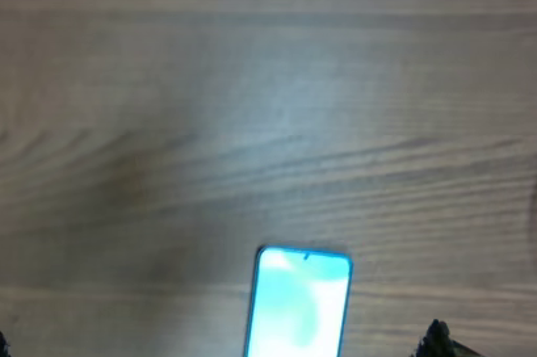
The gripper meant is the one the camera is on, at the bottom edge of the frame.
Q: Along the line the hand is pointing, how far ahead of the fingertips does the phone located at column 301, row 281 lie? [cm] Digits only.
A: 20.4
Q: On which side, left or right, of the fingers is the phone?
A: right
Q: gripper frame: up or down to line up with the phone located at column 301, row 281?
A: down
